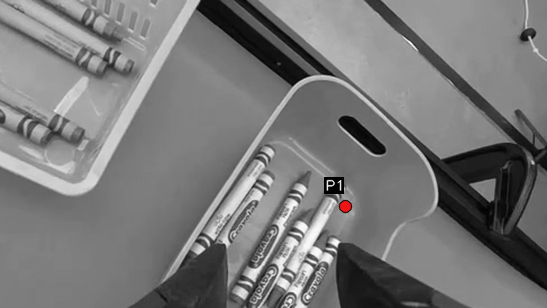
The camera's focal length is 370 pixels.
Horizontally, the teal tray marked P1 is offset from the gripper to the right.
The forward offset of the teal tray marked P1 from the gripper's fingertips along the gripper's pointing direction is 0.126 m.
